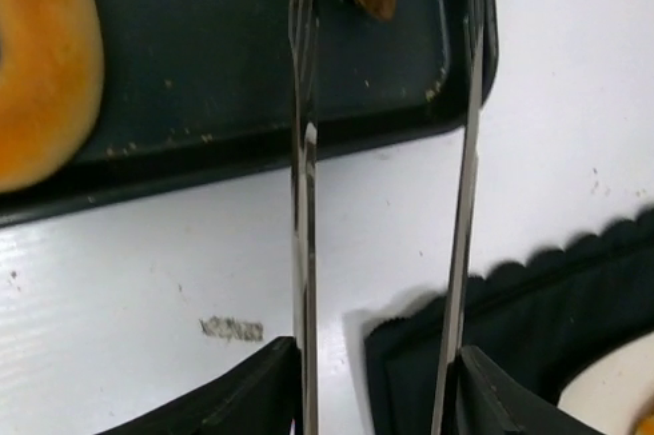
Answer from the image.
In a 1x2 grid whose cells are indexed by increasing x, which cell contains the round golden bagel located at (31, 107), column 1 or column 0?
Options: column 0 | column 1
column 0
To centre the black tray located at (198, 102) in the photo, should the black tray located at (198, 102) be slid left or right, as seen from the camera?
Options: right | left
right
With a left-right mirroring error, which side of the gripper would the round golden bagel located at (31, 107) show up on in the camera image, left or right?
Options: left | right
right
